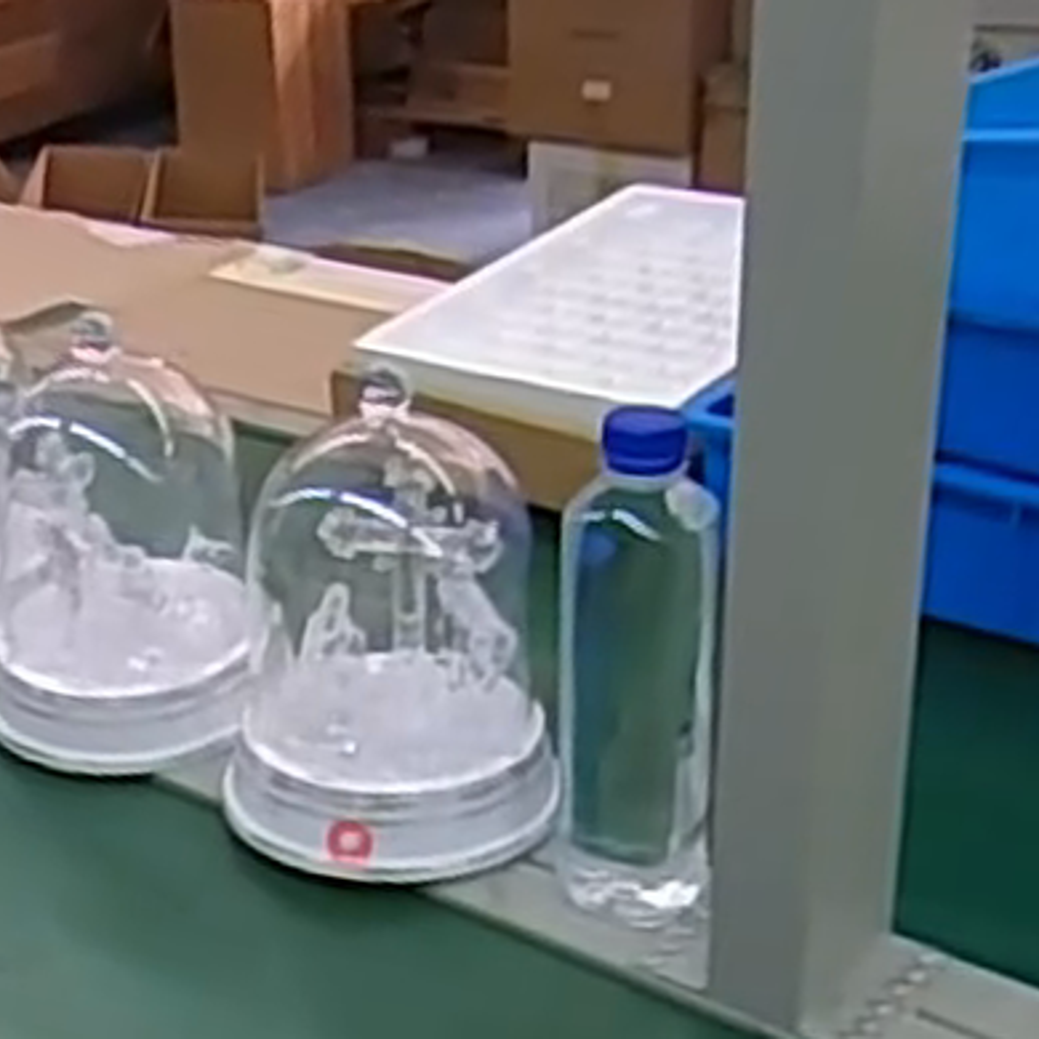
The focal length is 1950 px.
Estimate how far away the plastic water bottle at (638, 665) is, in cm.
78.6
